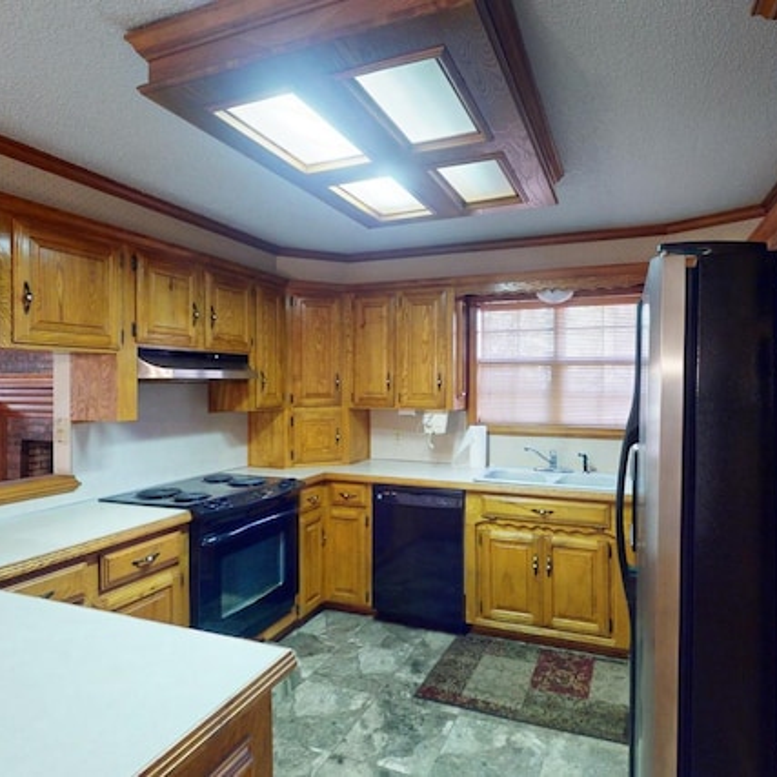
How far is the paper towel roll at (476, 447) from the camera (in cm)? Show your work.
Opposite edges: (478, 424), (478, 469)
Real span ≈ 30.1 cm
Span in pixels = 469 - 424 = 45 px
Focal length ≈ 530 px
Depth = focal length · real span / span in pixels = 530 · 30.1 / 45 = 354.5 cm
